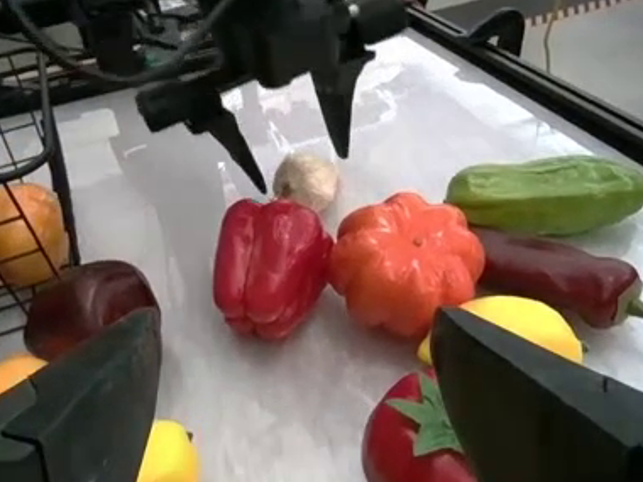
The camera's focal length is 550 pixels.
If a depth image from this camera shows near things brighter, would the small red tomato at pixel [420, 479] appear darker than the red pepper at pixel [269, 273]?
no
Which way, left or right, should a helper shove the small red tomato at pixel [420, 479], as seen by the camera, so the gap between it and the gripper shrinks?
left
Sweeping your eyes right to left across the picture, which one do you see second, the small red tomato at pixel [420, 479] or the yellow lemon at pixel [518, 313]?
the small red tomato
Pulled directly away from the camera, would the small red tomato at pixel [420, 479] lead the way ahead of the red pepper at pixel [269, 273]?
no
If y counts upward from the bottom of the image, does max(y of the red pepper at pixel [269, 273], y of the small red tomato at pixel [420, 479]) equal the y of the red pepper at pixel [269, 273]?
yes
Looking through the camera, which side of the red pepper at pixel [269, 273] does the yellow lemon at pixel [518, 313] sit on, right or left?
right
